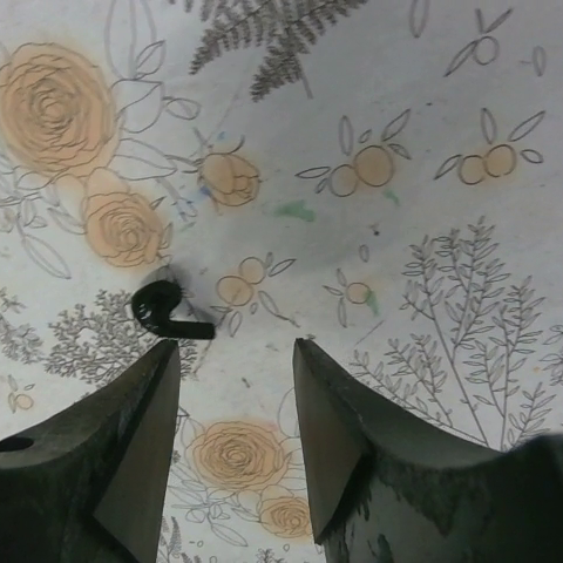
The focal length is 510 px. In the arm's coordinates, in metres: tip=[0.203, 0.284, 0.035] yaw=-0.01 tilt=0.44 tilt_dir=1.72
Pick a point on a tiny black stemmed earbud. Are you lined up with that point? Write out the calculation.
Tiny black stemmed earbud: at (155, 299)
Where the gripper would land: (243, 301)
Offset right in the picture ≈ -0.029 m
Offset up in the picture ≈ 0.003 m
Picture right, in the arm's axes = (cos(yaw), sin(yaw)) = (cos(-0.01), sin(-0.01)) = (1.000, -0.010)
Picture up, in the arm's axes = (-sin(yaw), cos(yaw)) = (0.010, 1.000)
Move = offset right * picture right + offset up * picture up = -0.029 * (1.000, -0.010) + 0.003 * (0.010, 1.000) = (-0.029, 0.003) m
Target = tip + move = (0.203, 0.284) + (-0.029, 0.003) = (0.174, 0.287) m
Distance to move = sqrt((-0.029)^2 + 0.003^2) = 0.029 m
Lined up (within 0.02 m)? 0.029 >= 0.02, so no
